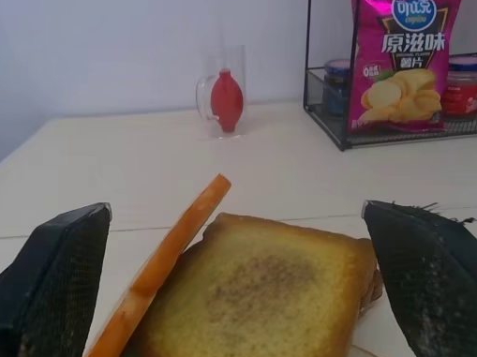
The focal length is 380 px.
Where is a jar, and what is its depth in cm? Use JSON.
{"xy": [467, 76], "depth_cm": 50.7}
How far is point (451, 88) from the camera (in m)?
0.52
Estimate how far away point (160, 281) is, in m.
0.19
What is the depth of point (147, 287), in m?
0.19
